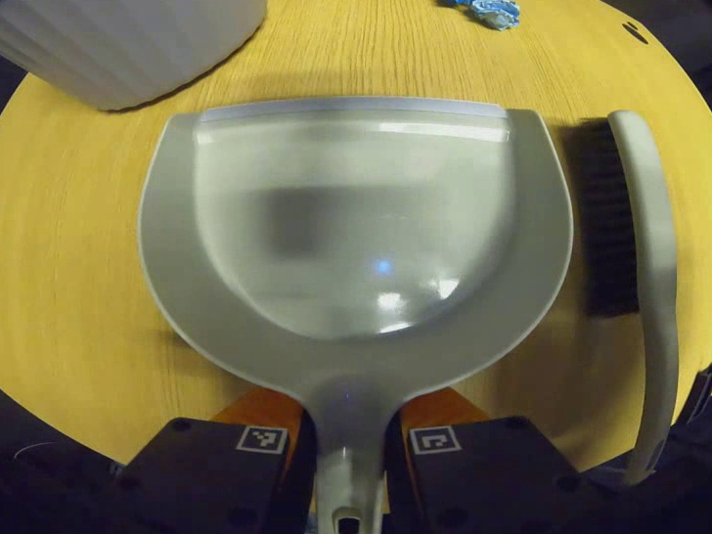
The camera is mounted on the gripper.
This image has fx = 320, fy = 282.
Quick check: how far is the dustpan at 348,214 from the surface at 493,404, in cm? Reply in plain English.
The distance separating the dustpan at 348,214 and the surface at 493,404 is roughly 13.8 centimeters.
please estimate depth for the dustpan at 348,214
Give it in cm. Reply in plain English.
The range from the camera to the dustpan at 348,214 is 13.9 centimeters.
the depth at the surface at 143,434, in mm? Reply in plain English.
The camera sees the surface at 143,434 at a depth of 147 millimeters.
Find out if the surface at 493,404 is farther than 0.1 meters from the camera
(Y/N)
Y.
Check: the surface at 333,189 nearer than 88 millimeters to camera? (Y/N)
N.
